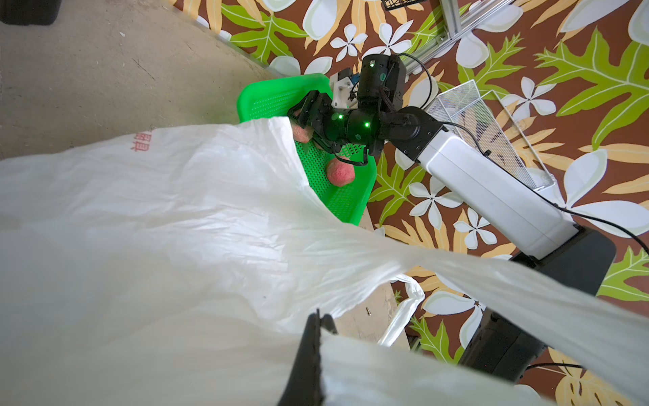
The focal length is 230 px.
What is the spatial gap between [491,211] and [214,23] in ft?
1.888

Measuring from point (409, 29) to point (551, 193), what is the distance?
0.508 metres

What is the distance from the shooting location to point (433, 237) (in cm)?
65.5

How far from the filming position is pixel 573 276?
0.228 m

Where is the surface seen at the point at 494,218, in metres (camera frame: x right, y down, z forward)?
(0.212, 0.022, 0.280)

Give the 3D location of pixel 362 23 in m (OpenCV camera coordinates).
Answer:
(0.097, -0.396, 0.549)

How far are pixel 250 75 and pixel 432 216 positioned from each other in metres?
0.582

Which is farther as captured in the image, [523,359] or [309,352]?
[523,359]

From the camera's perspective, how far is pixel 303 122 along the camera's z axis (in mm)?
415

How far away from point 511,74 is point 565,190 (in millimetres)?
290

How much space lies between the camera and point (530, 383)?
51.9 centimetres

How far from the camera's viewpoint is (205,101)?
366 mm

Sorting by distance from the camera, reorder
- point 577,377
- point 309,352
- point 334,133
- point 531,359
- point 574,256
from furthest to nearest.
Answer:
point 577,377
point 334,133
point 531,359
point 574,256
point 309,352

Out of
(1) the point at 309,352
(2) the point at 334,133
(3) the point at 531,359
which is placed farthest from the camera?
(2) the point at 334,133

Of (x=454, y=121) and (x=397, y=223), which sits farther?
(x=397, y=223)

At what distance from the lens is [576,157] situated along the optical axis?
1.610ft

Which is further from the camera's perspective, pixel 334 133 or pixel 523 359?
pixel 334 133

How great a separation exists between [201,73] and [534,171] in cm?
72.6

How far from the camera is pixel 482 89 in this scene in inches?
23.73

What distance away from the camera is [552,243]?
0.248 meters

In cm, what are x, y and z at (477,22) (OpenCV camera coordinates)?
(41.8, -44.6, 61.2)

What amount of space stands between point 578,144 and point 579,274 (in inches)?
17.21

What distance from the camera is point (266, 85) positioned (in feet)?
1.119
